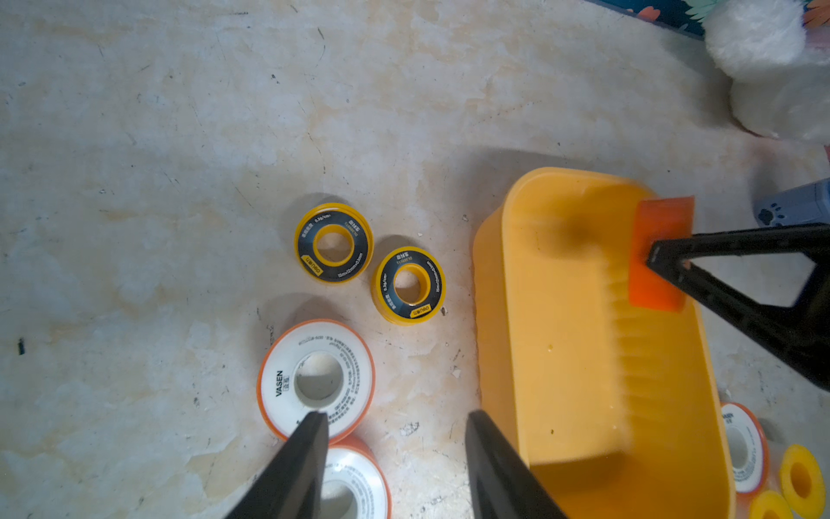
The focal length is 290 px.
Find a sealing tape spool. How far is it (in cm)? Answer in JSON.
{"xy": [321, 344], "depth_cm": 18.9}
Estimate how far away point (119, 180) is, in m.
0.197
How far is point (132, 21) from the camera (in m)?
0.221
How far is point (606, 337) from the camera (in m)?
0.262
